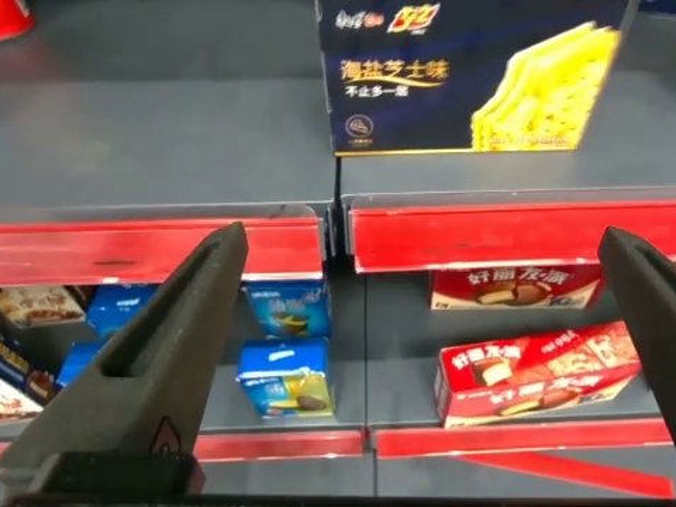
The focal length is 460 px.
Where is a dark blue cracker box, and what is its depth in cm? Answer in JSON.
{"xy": [280, 378], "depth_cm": 46.9}
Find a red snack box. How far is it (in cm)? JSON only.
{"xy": [566, 368], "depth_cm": 48.2}
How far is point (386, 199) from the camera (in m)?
0.249
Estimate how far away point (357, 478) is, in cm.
71.0
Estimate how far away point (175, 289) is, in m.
0.092
